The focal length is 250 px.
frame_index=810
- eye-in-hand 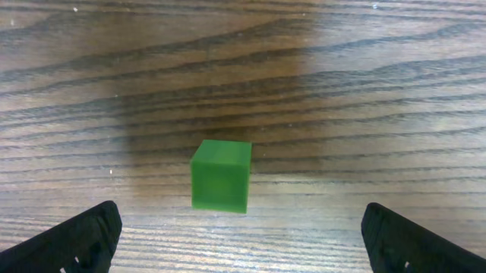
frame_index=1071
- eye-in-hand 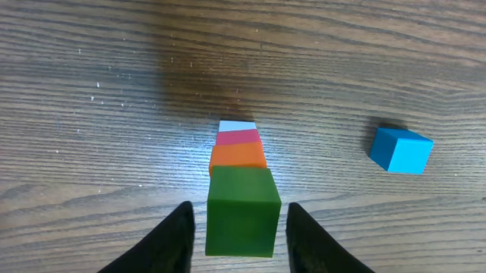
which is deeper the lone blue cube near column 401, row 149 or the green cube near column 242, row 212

Of the two, the lone blue cube near column 401, row 149 and the green cube near column 242, row 212, the farther is the lone blue cube.

